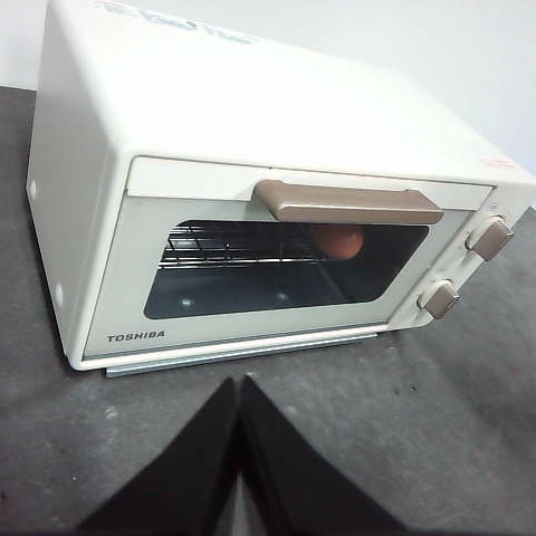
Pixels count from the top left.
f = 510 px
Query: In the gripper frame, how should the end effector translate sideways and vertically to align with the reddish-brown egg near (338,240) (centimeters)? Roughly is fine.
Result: right 9 cm, down 6 cm
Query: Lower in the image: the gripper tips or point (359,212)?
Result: the gripper tips
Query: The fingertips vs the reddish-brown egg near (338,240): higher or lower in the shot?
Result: lower
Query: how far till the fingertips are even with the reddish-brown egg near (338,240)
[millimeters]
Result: 315 mm
